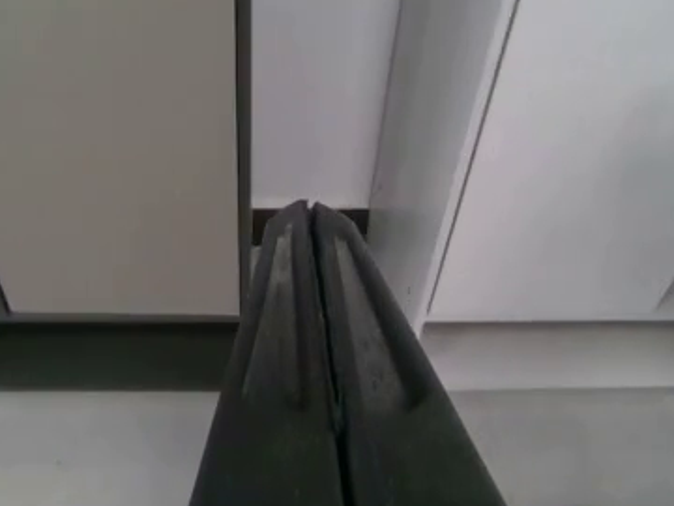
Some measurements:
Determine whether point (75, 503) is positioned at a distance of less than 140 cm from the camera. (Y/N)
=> Y.
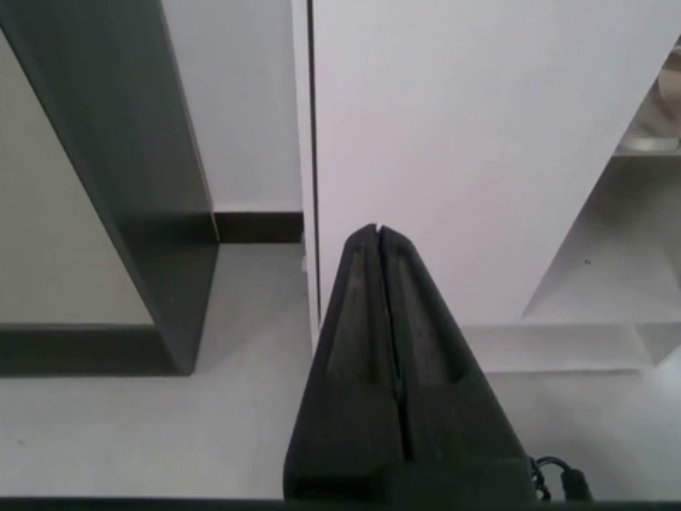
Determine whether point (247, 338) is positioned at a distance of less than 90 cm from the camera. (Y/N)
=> Y.
